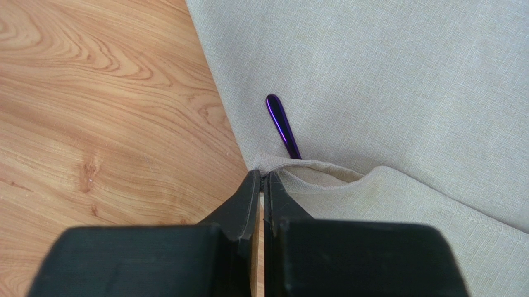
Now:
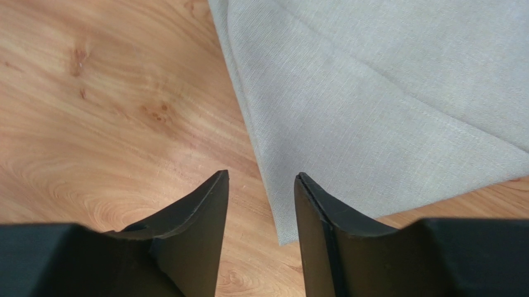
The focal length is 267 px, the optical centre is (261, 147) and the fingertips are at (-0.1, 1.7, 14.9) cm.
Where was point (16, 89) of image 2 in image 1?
[23, 209]
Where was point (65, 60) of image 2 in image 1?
[74, 176]
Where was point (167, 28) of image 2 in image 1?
[181, 137]
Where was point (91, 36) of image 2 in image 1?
[100, 150]
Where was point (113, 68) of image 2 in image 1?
[125, 182]
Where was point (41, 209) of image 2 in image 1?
out of view
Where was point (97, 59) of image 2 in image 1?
[108, 173]
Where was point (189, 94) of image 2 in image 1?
[209, 207]
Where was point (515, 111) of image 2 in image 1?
out of view
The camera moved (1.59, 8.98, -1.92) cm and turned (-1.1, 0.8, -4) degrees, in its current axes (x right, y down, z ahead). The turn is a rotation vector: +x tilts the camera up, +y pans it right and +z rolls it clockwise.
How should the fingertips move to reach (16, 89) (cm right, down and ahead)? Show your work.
Same point in image 1: (23, 209)
Lens distortion: small
Without the rotation = (23, 209) rotated by (1.1, -0.8, 4) degrees = (14, 187)
Disparity in y = 187 − 89 = 98 px
Pixels from centre = 187 − 147 = 40 px
Depth = (focal length × move down − pixels from centre × move ahead) ÷ disparity = (267 × 8.98 − 40 × (-1.92)) ÷ 98 = (2397.66 − (-76.8)) ÷ 98 = 2474.46 ÷ 98 = 25.2 cm
Right of the camera ≈ -23.4 cm
Down from the camera ≈ -5.6 cm
Offset = (right, down, depth) − fingertips = (-23.4, -5.6, 25.2) − (-0.1, 1.7, 14.9) = (-23.3, -7.3, 10.3) cm
Between the fingers? no
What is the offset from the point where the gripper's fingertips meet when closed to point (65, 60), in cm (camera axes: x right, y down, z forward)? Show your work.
Same point in image 1: (74, 176)
Lens distortion: small
Without the rotation = (74, 176) rotated by (1.1, -0.8, 4) degrees = (67, 158)
Disparity in y = 158 − 60 = 98 px
Pixels from centre = 158 − 147 = 11 px
Depth = (focal length × move down − pixels from centre × move ahead) ÷ disparity = (267 × 8.98 − 11 × (-1.92)) ÷ 98 = (2397.66 − (-21.12)) ÷ 98 = 2418.78 ÷ 98 = 24.7 cm
Right of the camera ≈ -18.3 cm
Down from the camera ≈ -8.2 cm
Offset = (right, down, depth) − fingertips = (-18.3, -8.2, 24.7) − (-0.1, 1.7, 14.9) = (-18.2, -9.9, 9.8) cm
Between the fingers? no
